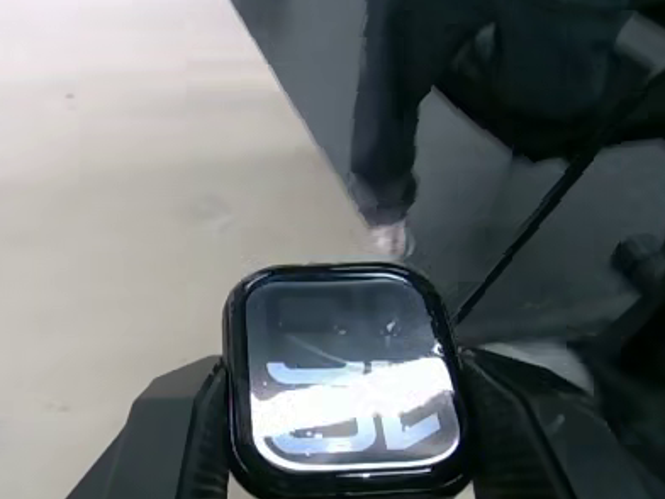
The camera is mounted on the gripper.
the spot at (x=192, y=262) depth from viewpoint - 297 mm
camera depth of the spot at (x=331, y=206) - 340 mm
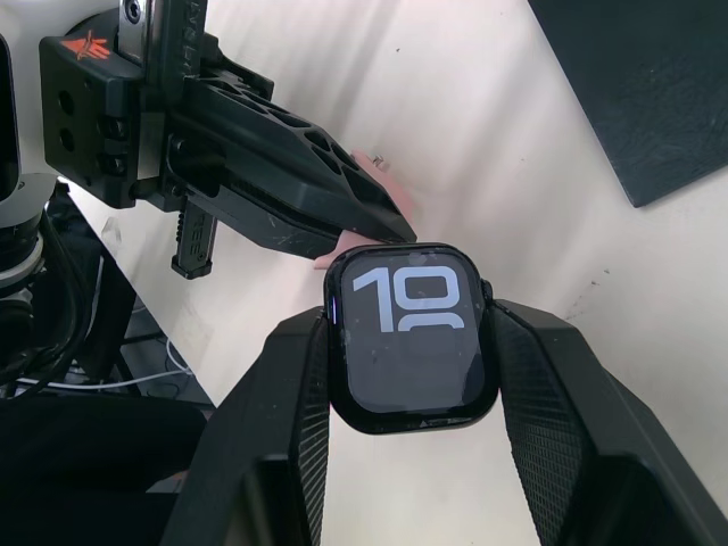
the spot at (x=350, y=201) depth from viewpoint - 107 mm
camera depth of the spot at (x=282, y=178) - 105 mm
